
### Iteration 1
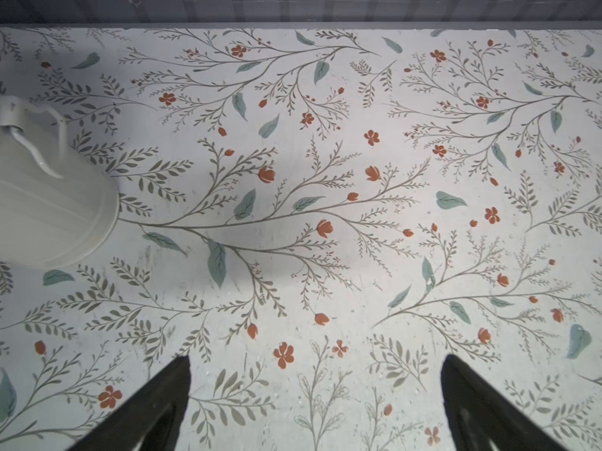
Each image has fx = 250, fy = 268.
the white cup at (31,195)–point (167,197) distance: 8.9 cm
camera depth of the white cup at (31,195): 16.6 cm
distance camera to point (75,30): 29.4 cm

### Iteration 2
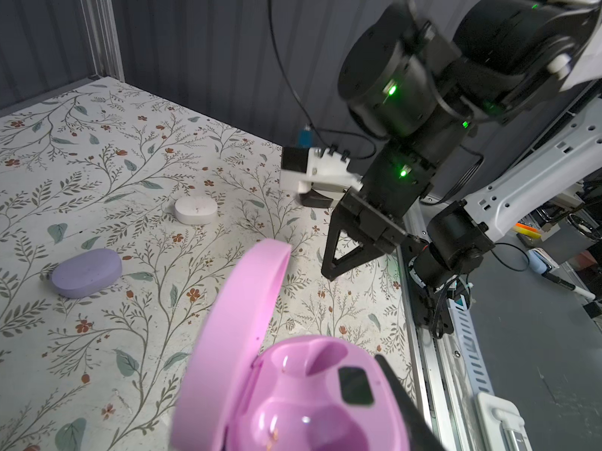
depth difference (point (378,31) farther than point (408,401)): 9.9 cm
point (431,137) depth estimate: 19.9 cm
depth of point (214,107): 65.6 cm
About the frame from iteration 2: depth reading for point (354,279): 42.7 cm

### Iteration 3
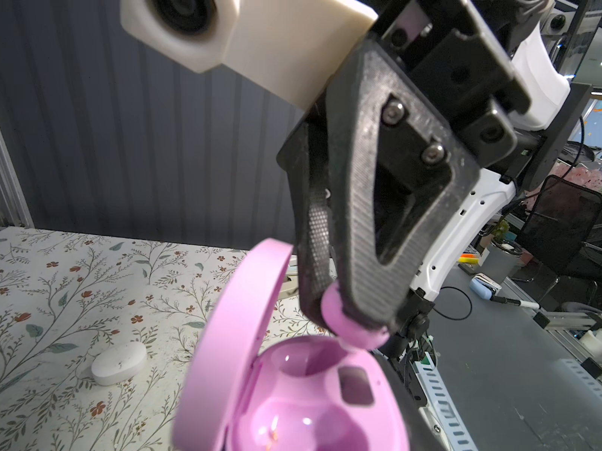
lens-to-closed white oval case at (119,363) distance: 34.7 cm
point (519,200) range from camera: 29.3 cm
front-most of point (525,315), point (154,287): point (154,287)
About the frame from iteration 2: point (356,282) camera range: 42.4 cm
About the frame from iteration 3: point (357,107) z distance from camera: 6.6 cm
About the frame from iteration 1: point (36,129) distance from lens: 17.2 cm
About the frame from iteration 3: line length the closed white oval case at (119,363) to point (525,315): 87.7 cm
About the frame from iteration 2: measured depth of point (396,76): 15.5 cm
